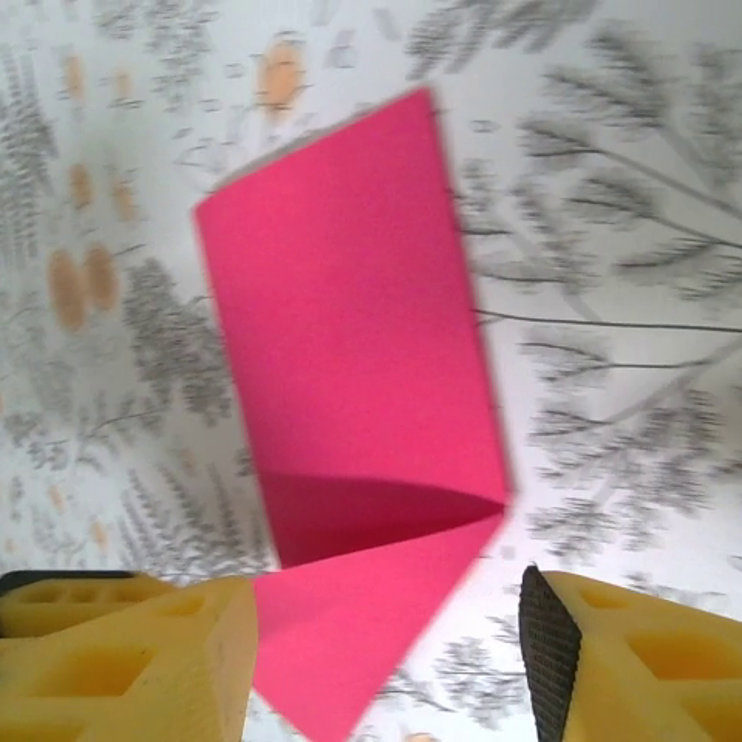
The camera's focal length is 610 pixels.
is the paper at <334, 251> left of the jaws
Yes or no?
Yes

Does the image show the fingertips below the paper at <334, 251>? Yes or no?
Yes

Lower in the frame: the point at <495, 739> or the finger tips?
The point at <495, 739>

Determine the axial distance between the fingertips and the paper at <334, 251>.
Approx. 3.5 inches

